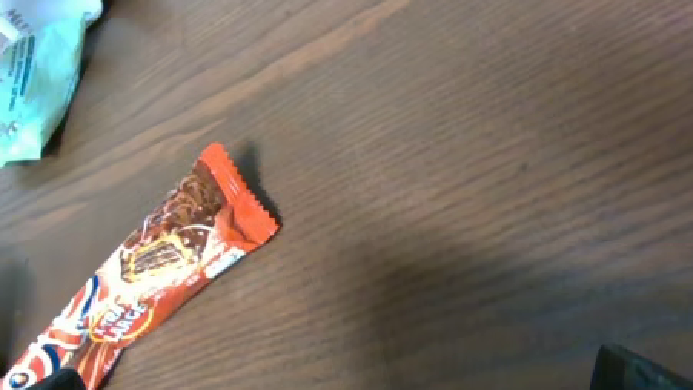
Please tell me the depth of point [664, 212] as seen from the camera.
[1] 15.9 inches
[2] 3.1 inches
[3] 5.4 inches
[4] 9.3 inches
3
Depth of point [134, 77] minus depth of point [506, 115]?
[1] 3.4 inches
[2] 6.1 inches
2
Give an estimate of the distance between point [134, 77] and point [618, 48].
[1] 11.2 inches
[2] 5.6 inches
1
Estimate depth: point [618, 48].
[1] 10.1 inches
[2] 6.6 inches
2
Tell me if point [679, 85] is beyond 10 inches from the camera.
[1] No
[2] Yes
1
